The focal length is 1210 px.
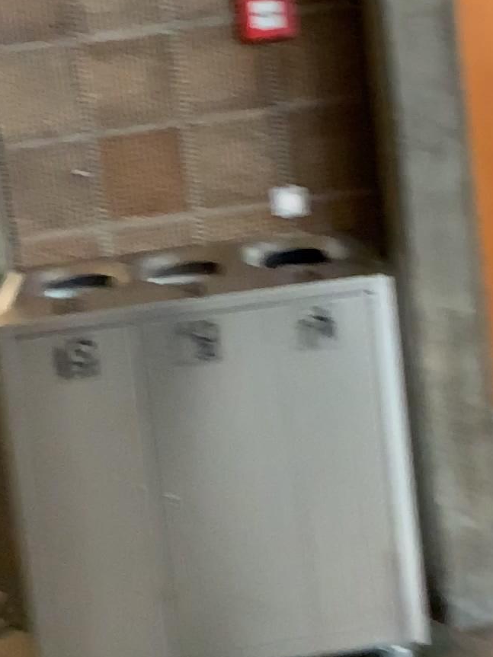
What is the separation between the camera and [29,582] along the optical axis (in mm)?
2824

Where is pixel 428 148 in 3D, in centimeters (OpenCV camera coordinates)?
(44, -44, 289)

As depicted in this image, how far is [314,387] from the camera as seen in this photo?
9.07 feet

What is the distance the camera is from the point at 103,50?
122 inches

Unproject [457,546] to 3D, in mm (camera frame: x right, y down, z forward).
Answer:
(532, 547, 3156)

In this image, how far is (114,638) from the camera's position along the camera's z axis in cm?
289

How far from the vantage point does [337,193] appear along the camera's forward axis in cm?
324

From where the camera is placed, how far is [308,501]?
9.33 feet

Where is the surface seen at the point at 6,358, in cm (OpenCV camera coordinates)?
(-53, 7, 268)

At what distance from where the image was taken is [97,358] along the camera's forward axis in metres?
2.70

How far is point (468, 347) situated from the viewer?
3.07m

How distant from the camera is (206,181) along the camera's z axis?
3.22 meters
